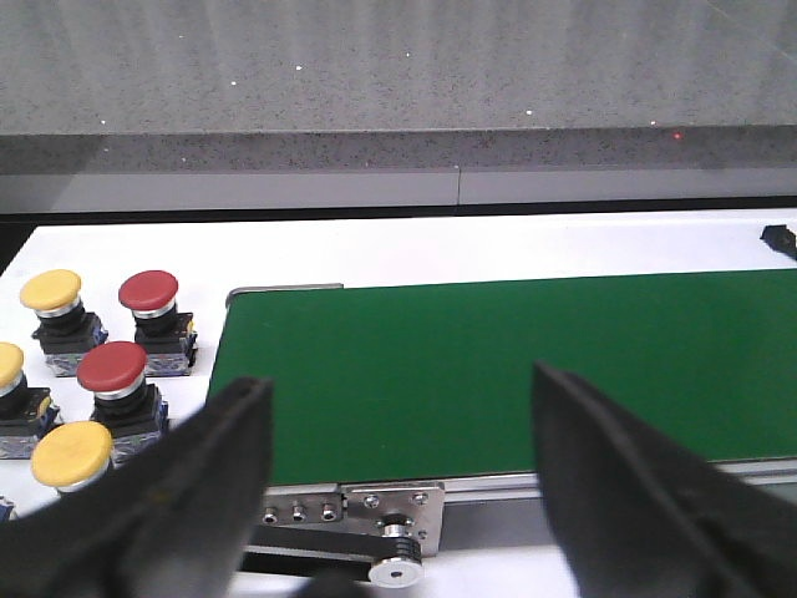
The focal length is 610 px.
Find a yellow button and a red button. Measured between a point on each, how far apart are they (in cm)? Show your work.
Yellow button: pixel (54, 289), depth ~ 41.1 cm
Red button: pixel (151, 289), depth ~ 41.0 cm
Gap across the image ~ 6.4 cm
Depth gap = 41.1 - 41.0 = 0.1 cm
Straight-line distance = sqrt(gap across the image**2 + depth gap**2) = sqrt(6.4**2 + 0.1**2) = 6.4 cm
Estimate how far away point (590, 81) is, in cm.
62.9
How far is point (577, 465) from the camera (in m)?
0.10
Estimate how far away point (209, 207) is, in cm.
60.5
